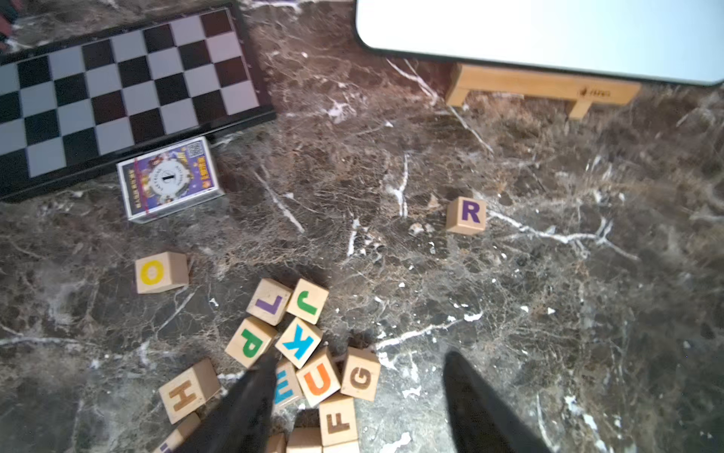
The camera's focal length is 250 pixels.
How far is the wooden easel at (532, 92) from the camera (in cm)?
27.4
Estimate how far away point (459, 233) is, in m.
0.282
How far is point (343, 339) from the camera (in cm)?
25.3
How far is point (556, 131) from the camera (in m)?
0.317
